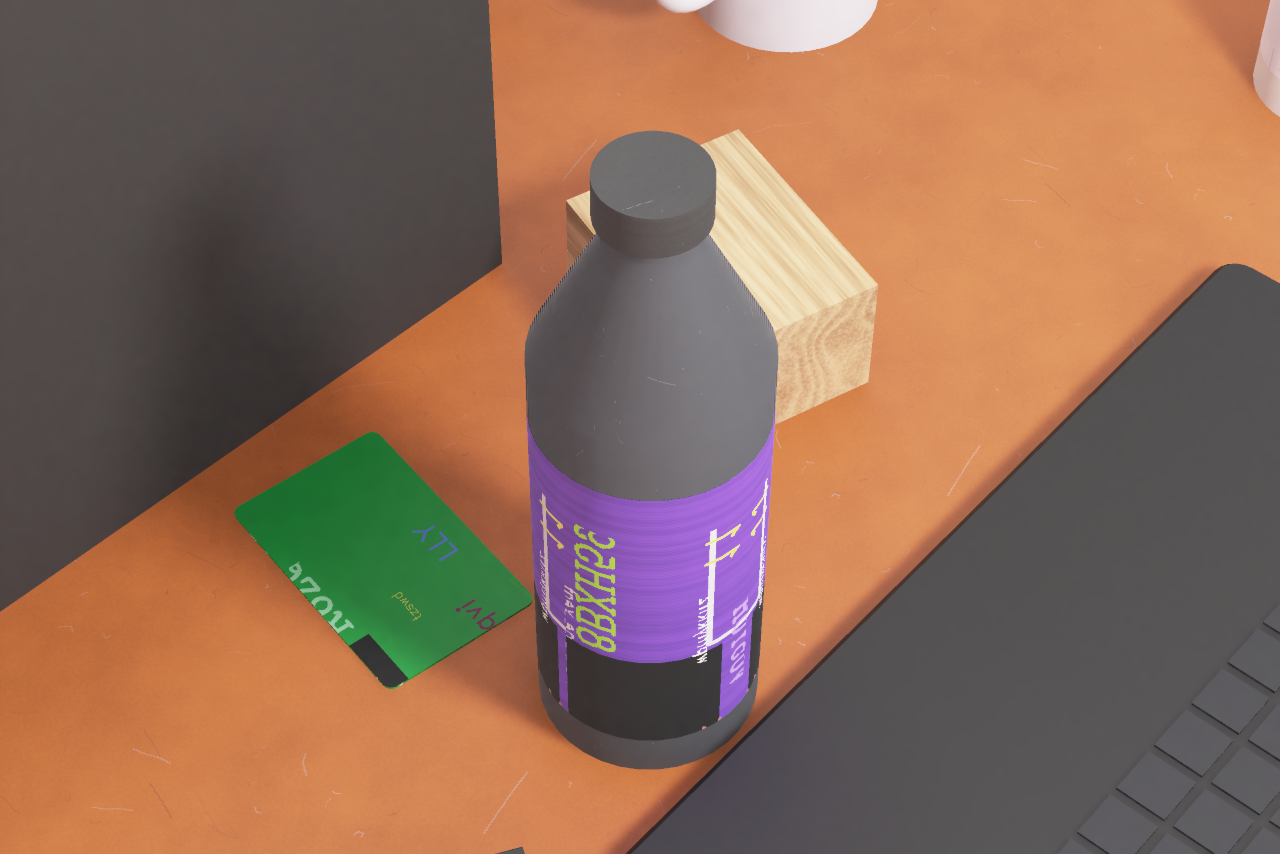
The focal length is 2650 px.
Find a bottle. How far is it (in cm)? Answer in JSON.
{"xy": [650, 468], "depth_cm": 65.8}
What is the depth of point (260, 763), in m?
0.761
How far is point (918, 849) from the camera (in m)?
0.730
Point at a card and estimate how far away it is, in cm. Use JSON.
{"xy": [383, 559], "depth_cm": 80.8}
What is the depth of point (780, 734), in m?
0.754
